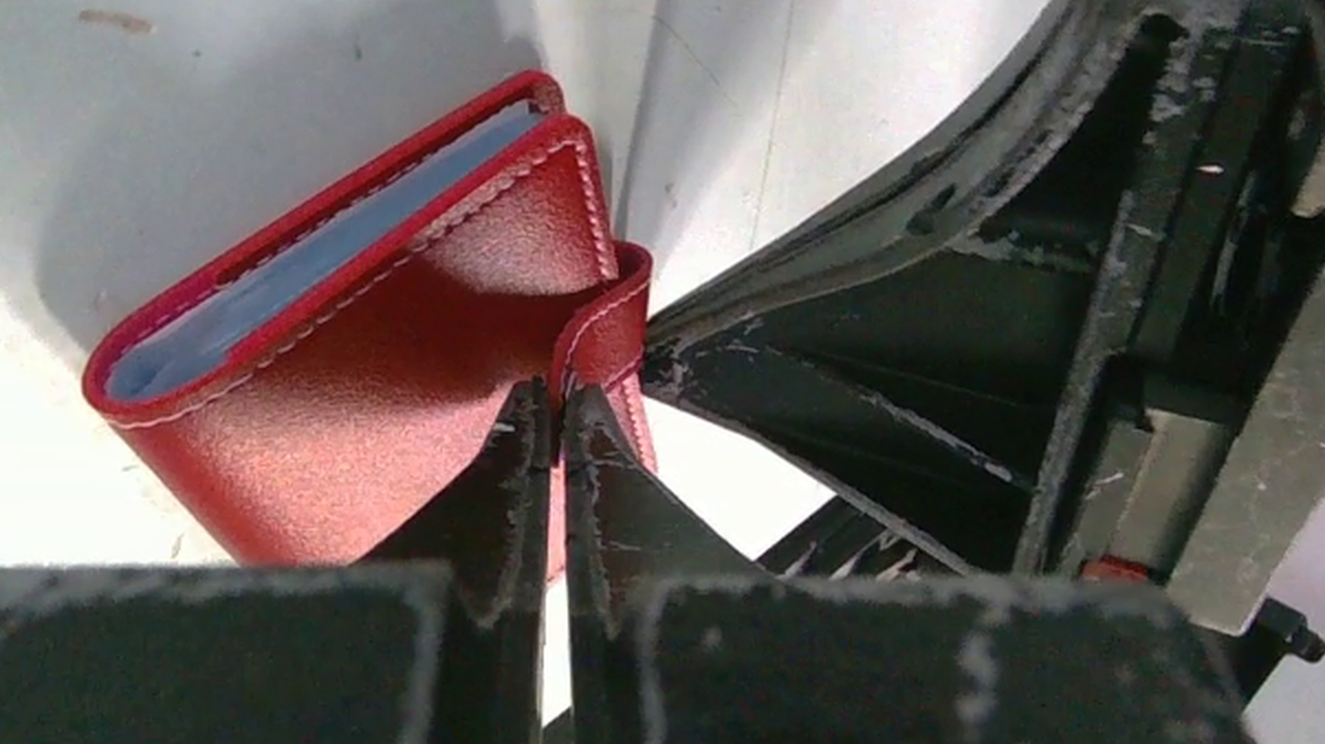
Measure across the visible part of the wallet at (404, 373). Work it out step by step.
Actual span ~ 7.6 cm
Opposite edges: (188, 505), (620, 242)
Apparent span = sqrt((620 - 188)**2 + (505 - 242)**2) = 506 px
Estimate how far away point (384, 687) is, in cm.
3.3
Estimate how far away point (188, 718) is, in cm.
3.1
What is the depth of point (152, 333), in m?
0.12
